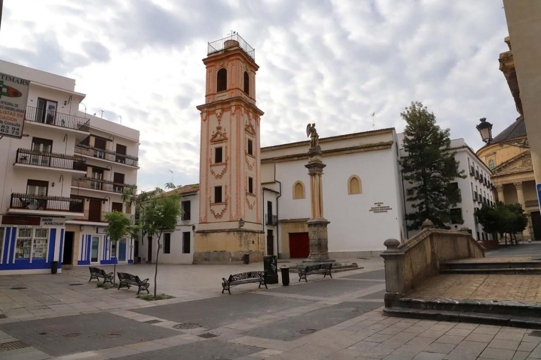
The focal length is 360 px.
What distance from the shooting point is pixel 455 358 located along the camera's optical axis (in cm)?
464

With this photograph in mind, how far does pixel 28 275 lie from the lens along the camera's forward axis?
20125 millimetres

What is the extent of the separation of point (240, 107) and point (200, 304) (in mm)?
22399

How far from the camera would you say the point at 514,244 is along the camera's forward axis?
45.2 metres

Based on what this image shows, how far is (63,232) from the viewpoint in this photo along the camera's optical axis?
23516 mm

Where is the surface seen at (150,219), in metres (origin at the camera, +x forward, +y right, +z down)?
(12.74, -4.27, 1.42)

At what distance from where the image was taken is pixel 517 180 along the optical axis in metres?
54.2

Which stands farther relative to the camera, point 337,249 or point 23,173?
point 337,249

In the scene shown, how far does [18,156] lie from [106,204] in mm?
8787

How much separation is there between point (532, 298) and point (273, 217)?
95.4 ft

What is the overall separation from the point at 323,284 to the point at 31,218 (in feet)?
61.1

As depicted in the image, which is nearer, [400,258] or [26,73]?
[400,258]

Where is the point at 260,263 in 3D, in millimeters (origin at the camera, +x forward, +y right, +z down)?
(27891, -789, 6539)

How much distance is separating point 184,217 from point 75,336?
2555 cm

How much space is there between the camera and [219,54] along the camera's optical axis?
32.2 meters

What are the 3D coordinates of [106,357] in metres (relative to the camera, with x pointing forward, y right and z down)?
(5.45, -2.50, 2.70)

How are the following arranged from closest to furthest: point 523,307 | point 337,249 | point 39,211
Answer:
point 523,307
point 39,211
point 337,249

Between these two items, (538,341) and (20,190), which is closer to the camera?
(538,341)

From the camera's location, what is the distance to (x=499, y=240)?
4853 centimetres

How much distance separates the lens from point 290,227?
1399 inches

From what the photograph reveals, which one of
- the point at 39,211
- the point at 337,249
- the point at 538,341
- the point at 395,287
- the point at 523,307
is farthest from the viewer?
the point at 337,249

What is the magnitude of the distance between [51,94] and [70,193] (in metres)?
7.15

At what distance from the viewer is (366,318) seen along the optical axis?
7.40 meters
